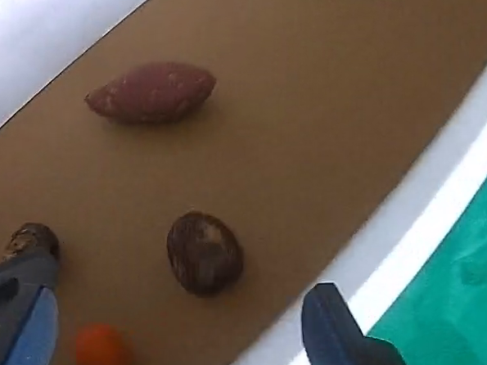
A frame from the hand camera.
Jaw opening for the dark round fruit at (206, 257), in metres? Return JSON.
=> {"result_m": 0.037}
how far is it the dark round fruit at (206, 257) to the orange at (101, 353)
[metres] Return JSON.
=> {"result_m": 0.073}
